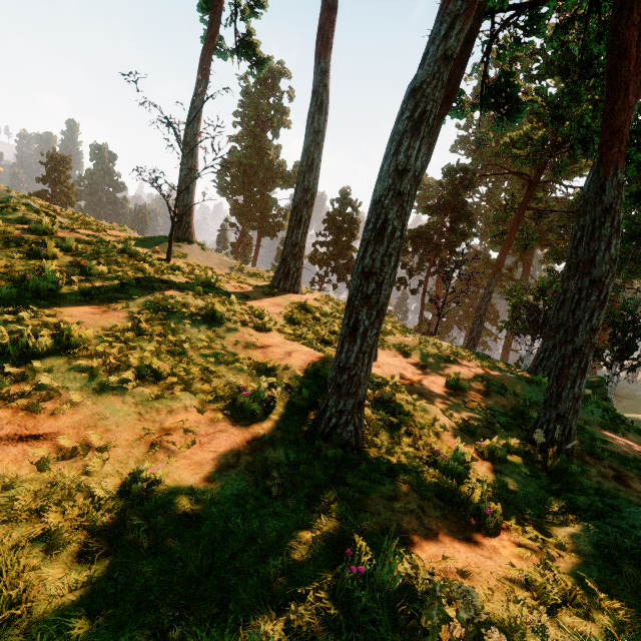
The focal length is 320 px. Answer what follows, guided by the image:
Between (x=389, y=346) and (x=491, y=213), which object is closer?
(x=389, y=346)

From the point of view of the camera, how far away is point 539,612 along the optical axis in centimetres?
250

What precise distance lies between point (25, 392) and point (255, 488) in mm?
3533

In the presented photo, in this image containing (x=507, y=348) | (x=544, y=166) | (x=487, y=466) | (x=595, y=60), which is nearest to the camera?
(x=487, y=466)

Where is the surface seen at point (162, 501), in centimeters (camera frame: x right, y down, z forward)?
(-166, 190, 336)

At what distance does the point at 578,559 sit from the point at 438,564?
1.75m

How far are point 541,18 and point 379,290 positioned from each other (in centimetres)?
1095

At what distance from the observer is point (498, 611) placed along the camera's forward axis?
2.51m

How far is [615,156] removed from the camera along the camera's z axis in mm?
6164

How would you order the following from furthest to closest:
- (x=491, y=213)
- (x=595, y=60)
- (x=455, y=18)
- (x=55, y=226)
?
(x=491, y=213) → (x=595, y=60) → (x=55, y=226) → (x=455, y=18)

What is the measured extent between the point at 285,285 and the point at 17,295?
9928mm

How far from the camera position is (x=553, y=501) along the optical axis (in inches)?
185

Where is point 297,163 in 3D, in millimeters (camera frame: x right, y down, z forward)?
(-3652, -25401, 51938)

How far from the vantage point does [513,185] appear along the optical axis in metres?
56.2

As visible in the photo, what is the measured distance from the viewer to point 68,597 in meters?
2.37

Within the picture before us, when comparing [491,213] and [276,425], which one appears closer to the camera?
[276,425]

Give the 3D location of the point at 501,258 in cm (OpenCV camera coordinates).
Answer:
(1578, -538, 2797)

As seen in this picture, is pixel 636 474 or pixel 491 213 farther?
pixel 491 213

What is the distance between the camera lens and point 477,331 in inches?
1117

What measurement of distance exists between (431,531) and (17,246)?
1138 centimetres

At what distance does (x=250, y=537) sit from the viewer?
10.3 ft

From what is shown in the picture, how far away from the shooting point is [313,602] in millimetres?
2486

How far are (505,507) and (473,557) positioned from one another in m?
1.49
